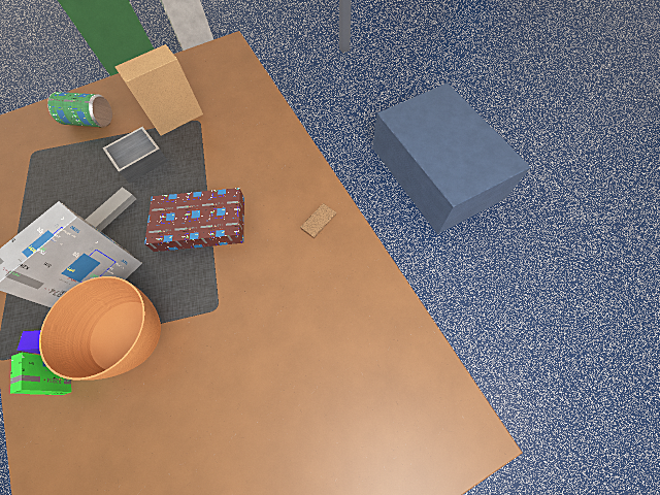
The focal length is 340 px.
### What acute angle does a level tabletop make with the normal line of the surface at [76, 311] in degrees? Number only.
10

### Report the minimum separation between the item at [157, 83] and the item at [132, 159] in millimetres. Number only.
22

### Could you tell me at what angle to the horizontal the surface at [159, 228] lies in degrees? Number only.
0

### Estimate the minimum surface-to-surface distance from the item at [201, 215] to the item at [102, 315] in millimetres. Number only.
92

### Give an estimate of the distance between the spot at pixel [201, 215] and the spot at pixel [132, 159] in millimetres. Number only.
269

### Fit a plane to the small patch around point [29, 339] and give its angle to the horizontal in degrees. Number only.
0

